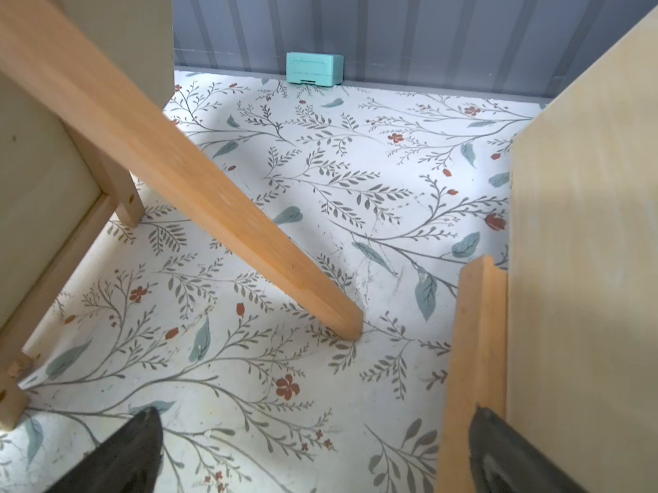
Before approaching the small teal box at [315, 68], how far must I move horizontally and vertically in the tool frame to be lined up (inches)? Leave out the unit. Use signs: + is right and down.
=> (-0.3, -4.1)
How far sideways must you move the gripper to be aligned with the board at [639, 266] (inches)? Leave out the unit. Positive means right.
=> 4.4
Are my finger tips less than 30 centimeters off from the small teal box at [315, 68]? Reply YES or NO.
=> NO
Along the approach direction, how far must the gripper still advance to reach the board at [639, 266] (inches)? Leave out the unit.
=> 1.3
